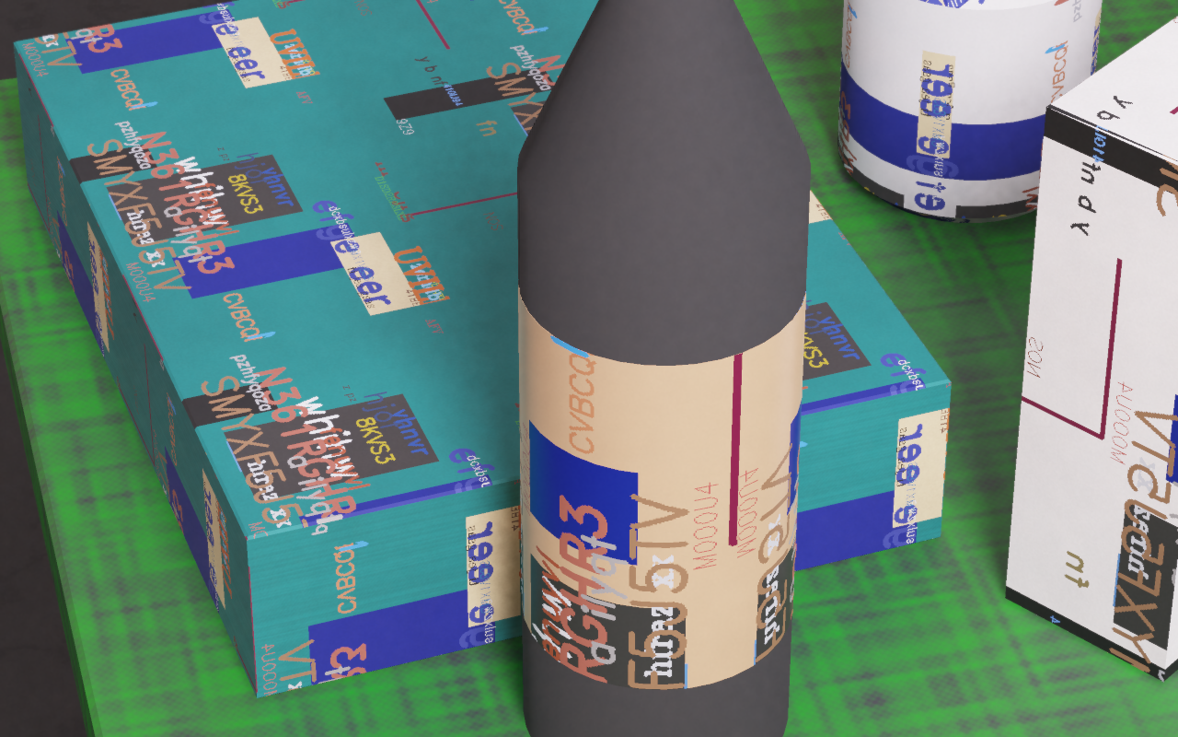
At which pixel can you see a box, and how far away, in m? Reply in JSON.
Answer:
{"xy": [376, 314], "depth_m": 1.186}

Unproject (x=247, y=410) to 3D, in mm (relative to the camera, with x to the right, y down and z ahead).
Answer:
(-99, 12, 1148)

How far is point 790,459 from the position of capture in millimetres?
1060

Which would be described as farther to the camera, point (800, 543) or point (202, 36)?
point (202, 36)

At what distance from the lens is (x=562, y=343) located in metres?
1.023

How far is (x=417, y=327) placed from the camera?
3.873 ft

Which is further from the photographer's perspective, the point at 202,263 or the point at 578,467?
the point at 202,263

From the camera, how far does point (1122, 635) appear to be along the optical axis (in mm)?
1145

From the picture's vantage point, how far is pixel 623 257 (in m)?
0.996

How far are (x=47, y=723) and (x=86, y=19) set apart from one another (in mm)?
802

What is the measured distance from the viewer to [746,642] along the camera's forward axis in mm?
1081

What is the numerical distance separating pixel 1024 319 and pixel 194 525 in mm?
289

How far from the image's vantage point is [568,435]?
103.9cm

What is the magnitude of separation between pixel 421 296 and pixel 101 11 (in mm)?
1873

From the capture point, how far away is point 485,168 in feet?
4.098

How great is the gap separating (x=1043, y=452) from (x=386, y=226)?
0.223 metres

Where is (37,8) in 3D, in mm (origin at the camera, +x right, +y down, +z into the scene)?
(-422, -275, 3025)

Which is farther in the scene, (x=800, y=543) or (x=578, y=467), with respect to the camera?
(x=800, y=543)
